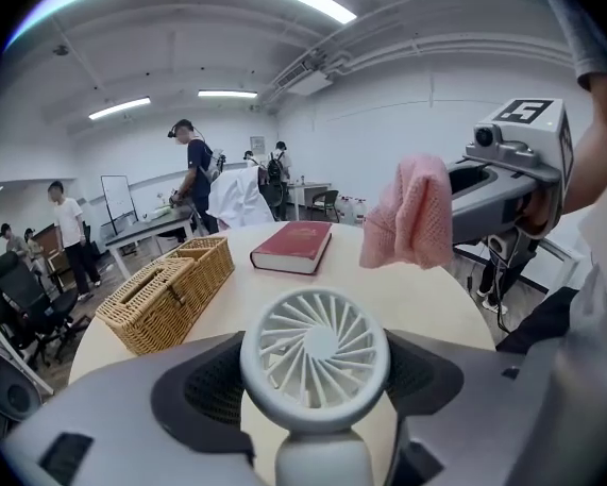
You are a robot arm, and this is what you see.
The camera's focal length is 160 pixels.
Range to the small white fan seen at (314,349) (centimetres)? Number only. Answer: 7.2
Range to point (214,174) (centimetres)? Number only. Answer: 153.8
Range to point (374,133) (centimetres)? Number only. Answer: 242.5
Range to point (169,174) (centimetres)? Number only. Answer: 341.6
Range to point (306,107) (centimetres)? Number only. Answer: 345.1
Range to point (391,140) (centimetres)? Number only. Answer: 224.0
